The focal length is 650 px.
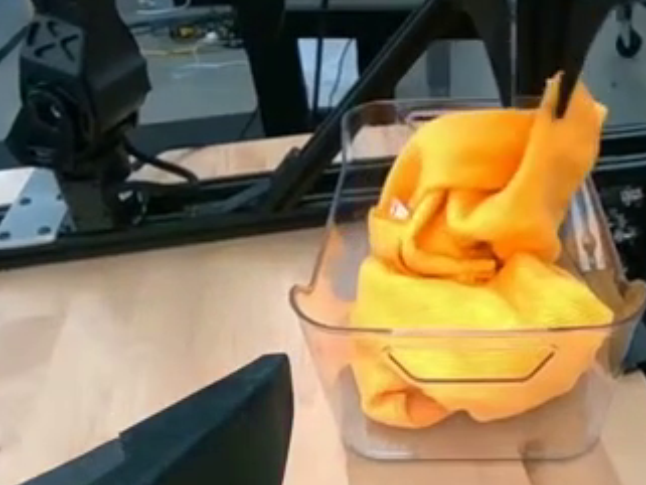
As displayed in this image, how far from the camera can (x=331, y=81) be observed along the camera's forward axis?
94.3cm

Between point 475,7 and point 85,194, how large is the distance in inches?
13.13

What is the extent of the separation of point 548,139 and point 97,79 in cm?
31.3

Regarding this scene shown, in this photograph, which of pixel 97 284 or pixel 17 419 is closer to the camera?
pixel 17 419

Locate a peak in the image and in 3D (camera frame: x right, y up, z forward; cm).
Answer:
(572, 115), at (13.3, 6.8, 33.7)

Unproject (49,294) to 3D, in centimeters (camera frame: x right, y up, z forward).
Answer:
(-20.2, -4.1, 52.5)

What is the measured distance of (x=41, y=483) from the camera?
71mm

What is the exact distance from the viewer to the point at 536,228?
1.132 ft

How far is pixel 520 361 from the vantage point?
28.1 centimetres

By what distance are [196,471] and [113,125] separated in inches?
18.80

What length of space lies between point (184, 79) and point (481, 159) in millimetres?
2999

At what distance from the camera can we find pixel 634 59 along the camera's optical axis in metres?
2.74

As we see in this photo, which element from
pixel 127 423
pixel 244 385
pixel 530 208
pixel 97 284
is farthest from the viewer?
pixel 97 284

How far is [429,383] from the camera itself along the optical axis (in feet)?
0.99

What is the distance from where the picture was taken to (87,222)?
0.55m

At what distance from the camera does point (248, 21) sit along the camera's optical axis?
927 millimetres

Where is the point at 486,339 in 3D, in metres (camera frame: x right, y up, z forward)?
(0.071, -0.042, 0.275)

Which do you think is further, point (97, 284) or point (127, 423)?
point (97, 284)
